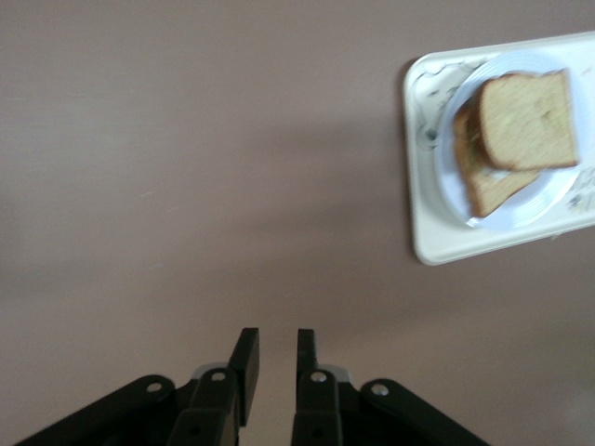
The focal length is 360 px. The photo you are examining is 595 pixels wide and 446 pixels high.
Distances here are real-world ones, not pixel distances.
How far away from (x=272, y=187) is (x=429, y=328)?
0.317m

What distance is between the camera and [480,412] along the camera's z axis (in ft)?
1.954

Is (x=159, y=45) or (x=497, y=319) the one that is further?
(x=497, y=319)

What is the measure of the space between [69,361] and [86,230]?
0.540 ft

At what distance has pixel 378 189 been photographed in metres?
0.464

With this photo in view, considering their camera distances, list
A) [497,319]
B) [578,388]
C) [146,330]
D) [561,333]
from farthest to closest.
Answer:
1. [578,388]
2. [561,333]
3. [497,319]
4. [146,330]

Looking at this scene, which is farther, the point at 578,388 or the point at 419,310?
the point at 578,388

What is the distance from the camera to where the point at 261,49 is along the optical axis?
1.292ft

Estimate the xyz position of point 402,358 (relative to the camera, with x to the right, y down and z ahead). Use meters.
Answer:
(0.151, 0.195, 0.534)

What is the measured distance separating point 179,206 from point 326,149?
186 millimetres

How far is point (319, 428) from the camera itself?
0.285ft

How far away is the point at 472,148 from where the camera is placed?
0.414 m

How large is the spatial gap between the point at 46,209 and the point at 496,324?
24.81 inches

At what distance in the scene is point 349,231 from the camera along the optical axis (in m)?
0.468

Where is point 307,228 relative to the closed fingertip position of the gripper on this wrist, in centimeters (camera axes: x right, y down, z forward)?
(1.9, -6.1, 29.0)

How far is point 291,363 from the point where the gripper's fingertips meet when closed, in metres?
0.353

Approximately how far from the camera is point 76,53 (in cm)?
35.7

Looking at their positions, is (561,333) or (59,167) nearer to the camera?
(59,167)

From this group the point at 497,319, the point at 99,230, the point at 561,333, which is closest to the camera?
the point at 99,230

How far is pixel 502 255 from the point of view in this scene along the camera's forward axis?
20.95 inches

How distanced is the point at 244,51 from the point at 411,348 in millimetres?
460

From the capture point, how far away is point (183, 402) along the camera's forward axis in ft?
0.366

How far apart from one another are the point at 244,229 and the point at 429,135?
0.263 meters

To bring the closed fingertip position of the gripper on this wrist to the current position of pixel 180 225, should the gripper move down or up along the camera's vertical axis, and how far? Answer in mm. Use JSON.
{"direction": "up", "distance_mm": 64}

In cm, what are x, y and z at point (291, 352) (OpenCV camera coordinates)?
(-1.2, 17.1, 49.0)

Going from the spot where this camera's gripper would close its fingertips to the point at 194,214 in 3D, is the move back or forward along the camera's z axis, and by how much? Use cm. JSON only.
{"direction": "forward", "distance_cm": 25.5}

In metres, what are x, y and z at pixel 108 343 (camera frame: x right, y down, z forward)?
(-0.232, 0.140, 0.432)
